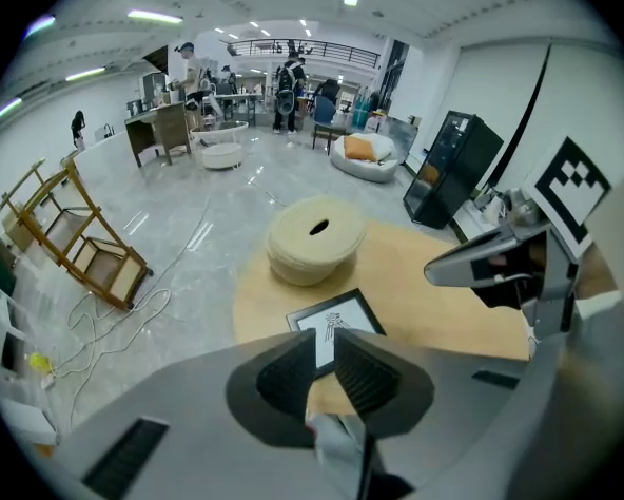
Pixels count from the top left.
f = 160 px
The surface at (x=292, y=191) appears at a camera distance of 136.2 centimeters.
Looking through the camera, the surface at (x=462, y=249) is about 11.2 centimeters away.
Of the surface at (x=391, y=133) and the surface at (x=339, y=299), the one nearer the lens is the surface at (x=339, y=299).
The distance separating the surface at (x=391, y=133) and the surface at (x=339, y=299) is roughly 320.0 centimeters.
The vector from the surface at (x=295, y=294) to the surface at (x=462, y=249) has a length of 26.2 centimeters.
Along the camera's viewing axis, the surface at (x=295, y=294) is 29.3 centimeters out.
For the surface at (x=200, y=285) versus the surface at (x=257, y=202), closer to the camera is the surface at (x=200, y=285).
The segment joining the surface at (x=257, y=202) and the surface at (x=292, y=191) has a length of 33.2 centimeters.
